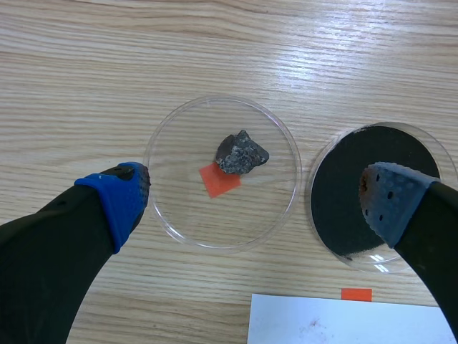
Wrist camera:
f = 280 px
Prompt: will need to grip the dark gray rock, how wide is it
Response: 2.4 centimetres.

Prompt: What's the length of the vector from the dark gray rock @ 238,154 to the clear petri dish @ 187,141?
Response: 3.5 centimetres.

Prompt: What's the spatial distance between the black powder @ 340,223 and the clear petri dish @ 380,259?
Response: 3.6 centimetres.

